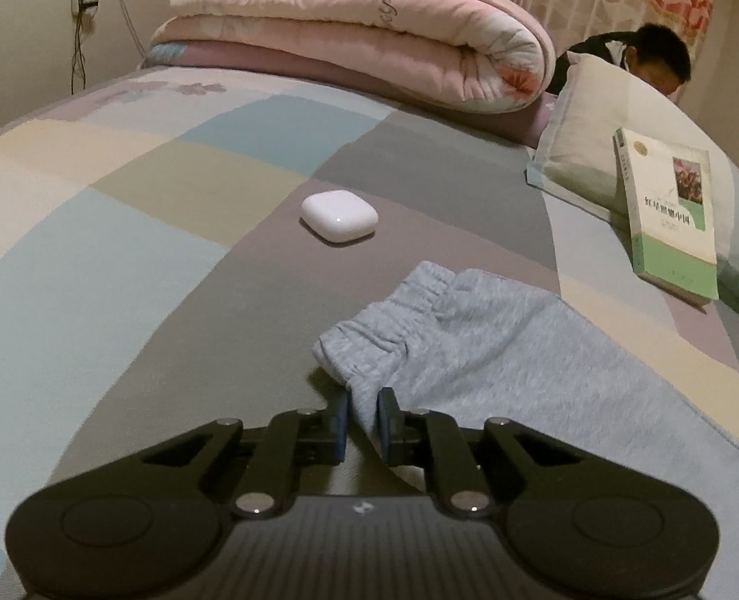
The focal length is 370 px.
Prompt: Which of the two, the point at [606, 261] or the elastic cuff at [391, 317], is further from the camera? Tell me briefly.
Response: Probably the point at [606, 261].

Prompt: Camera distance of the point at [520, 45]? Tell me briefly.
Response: Looks like 41.6 cm.

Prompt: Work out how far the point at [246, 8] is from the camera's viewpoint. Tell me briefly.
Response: Roughly 52.1 cm.

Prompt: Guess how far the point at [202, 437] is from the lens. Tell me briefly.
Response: Looks like 8.2 cm.

